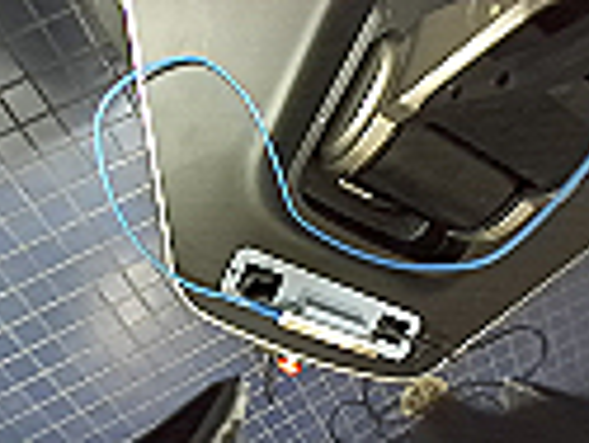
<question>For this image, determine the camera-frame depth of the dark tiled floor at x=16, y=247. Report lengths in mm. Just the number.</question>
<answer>678</answer>
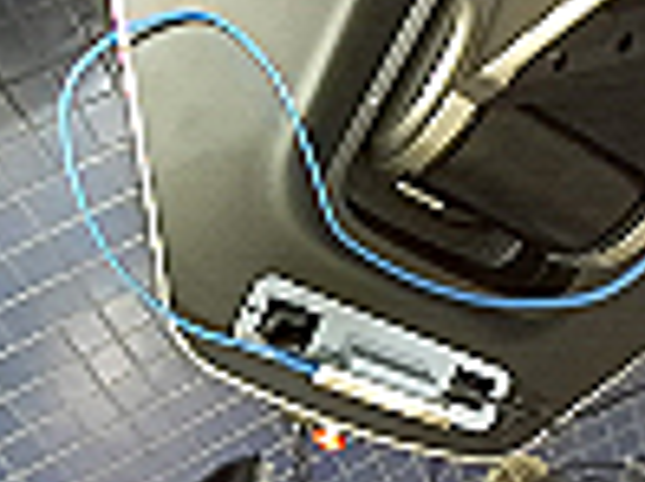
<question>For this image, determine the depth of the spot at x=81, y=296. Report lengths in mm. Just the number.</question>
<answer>726</answer>
